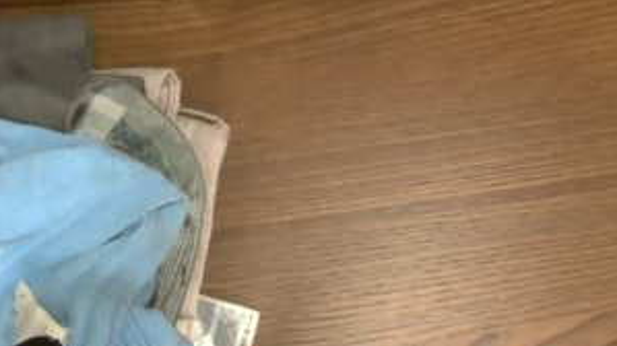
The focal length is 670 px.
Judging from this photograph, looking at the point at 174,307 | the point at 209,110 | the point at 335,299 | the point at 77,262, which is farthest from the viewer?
the point at 209,110

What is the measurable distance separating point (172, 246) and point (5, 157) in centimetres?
8.3

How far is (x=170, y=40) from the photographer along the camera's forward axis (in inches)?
18.34

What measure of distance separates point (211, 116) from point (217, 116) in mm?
26

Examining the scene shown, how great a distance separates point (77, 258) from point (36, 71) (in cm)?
11.7

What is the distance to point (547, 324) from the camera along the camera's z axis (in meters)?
0.429

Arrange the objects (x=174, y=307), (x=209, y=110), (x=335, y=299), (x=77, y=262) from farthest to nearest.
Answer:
(x=209, y=110) > (x=335, y=299) > (x=174, y=307) > (x=77, y=262)

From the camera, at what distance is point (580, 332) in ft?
1.405

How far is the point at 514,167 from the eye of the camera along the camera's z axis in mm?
456

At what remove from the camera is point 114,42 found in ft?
1.519

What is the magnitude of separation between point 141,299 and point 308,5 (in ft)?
0.814

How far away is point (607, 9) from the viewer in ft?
1.623

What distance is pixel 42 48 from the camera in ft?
1.274

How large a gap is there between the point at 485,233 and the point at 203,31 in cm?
23.7

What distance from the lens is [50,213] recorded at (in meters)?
0.310

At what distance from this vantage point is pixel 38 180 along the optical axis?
31.0 cm

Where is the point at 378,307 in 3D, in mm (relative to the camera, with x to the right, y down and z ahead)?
(45, 85, 426)

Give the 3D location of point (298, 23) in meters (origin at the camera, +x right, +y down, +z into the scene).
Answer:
(-0.006, -0.106, 0.475)

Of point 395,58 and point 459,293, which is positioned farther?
point 395,58

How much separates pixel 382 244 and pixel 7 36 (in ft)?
0.825

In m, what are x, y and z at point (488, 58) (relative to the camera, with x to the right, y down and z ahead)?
(0.132, -0.084, 0.477)

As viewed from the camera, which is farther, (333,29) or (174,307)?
(333,29)

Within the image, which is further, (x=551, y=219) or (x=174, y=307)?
(x=551, y=219)
